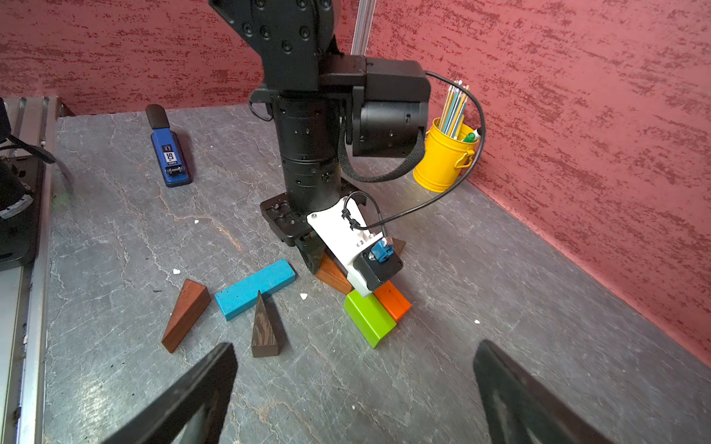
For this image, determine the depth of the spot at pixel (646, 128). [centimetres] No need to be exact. about 38cm
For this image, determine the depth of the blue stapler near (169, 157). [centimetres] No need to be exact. about 39cm
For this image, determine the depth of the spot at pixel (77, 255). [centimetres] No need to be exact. about 30cm
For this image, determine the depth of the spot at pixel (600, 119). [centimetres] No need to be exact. about 41cm
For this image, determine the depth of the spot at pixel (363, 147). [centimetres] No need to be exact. about 21cm
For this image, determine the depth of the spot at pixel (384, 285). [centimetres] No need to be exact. about 32cm
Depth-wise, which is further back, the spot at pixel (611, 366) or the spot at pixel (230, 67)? the spot at pixel (230, 67)
